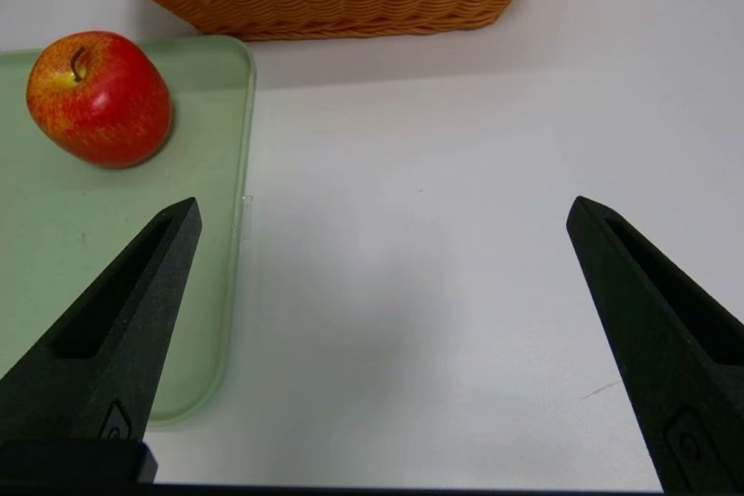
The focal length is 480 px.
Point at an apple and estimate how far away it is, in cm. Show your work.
Location: (96, 91)
Edge pixels: (56, 144), (145, 56)
Apparent size = sqrt((145 - 56)**2 + (144 - 56)**2) = 125 px
True size ~ 7.3 cm
Depth = focal length * true size / apparent size = 480 * 7.3 / 125 = 28.0 cm
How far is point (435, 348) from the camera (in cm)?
26.0
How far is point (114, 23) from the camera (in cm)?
38.6
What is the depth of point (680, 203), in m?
0.276
